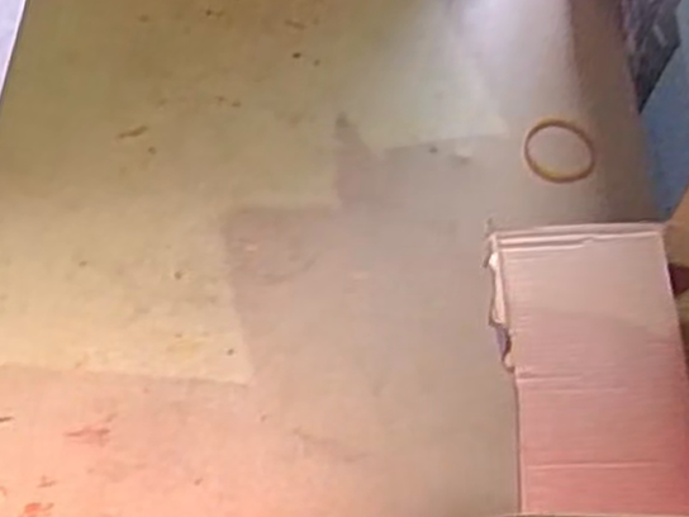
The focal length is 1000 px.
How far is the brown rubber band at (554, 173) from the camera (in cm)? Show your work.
Edge pixels: (522, 151), (596, 152)
True span ≈ 5.7 cm
Apparent span = √((596 - 522)² + (152 - 151)²) = 74 px
Depth = focal length × true span / apparent span = 1000 × 5.7 / 74 = 77.0 cm
